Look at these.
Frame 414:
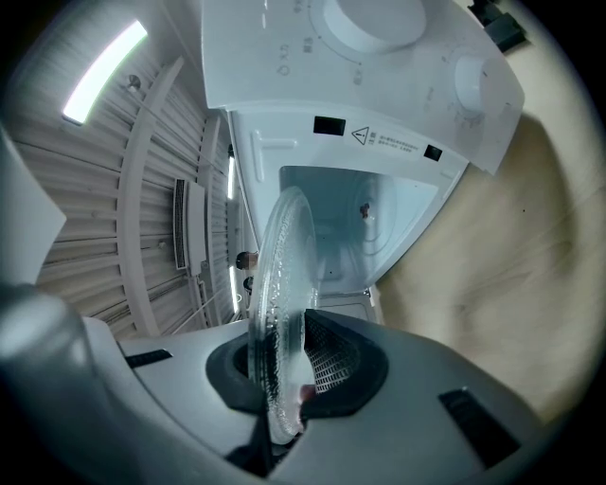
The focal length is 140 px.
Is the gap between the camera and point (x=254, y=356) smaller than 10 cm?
Yes
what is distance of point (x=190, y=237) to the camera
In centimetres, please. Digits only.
204.3
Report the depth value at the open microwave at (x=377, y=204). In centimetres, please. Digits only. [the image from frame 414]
25.9
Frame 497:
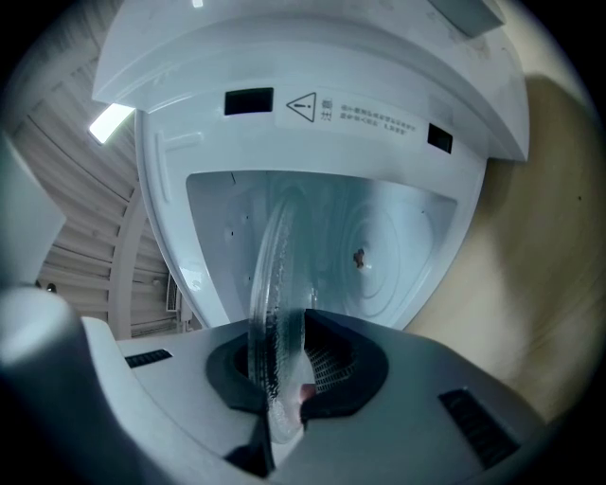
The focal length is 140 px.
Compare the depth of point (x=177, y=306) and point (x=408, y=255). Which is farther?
point (x=177, y=306)
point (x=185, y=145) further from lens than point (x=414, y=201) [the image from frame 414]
Yes
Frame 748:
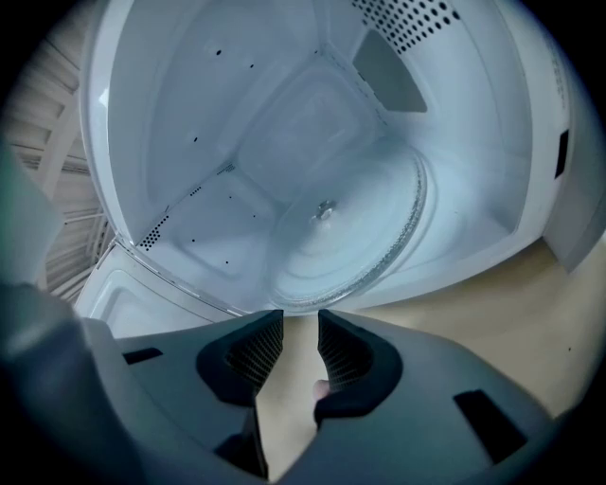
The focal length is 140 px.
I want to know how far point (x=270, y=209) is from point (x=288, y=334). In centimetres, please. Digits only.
26.9
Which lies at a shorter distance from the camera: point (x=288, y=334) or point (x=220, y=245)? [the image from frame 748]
point (x=288, y=334)
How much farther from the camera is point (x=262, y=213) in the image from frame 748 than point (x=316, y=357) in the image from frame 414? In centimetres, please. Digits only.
24.1
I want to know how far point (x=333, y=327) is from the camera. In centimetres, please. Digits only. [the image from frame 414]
7.8
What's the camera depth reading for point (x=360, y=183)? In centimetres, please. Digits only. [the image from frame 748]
18.0
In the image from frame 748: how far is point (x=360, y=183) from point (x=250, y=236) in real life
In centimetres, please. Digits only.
22.1
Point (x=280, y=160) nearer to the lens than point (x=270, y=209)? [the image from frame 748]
Yes
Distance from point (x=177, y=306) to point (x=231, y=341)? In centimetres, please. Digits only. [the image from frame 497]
261.9
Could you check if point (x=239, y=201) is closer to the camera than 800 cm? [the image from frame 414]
Yes
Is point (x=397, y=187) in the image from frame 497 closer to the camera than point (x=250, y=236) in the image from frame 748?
Yes
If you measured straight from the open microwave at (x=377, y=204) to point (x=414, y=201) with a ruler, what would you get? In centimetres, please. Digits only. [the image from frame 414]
9.8
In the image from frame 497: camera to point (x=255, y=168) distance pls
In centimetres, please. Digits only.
6.1
